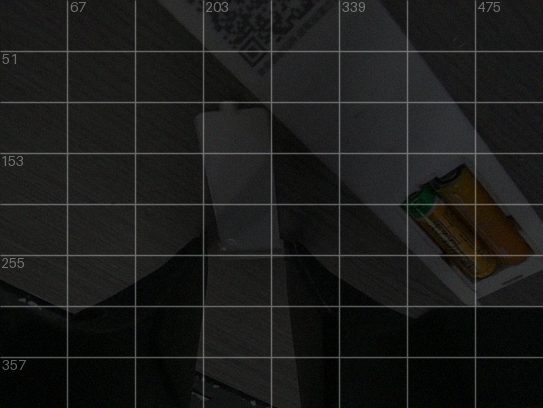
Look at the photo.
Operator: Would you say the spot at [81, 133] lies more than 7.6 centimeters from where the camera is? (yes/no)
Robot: Yes
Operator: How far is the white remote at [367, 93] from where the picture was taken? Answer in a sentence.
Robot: The white remote at [367, 93] sits about 9.3 centimeters away.
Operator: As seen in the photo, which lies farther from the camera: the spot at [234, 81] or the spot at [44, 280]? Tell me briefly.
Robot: The spot at [44, 280], by depth.
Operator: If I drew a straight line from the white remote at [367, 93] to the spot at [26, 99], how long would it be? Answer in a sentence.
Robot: I'd say 10.9 centimeters.
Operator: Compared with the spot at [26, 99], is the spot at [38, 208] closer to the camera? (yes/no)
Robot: No
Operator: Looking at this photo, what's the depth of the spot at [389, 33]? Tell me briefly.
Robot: Looks like 8.5 centimeters.
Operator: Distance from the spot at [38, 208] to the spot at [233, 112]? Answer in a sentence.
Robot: It's about 9.3 centimeters.
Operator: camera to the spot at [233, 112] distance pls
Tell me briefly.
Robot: Close to 11.6 centimeters.
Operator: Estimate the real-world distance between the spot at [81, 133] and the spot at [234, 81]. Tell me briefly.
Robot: Looks like 5.7 centimeters.
